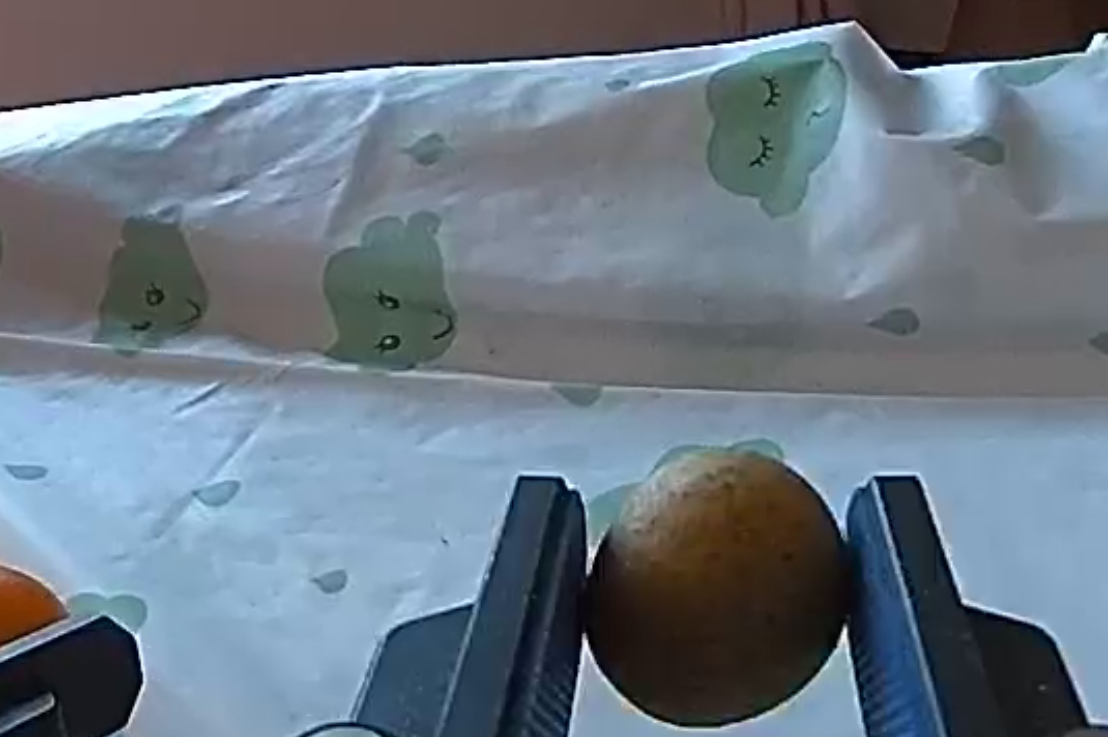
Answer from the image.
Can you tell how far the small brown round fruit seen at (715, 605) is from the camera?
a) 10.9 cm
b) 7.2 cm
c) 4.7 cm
a
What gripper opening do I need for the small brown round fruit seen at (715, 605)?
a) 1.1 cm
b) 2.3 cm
b
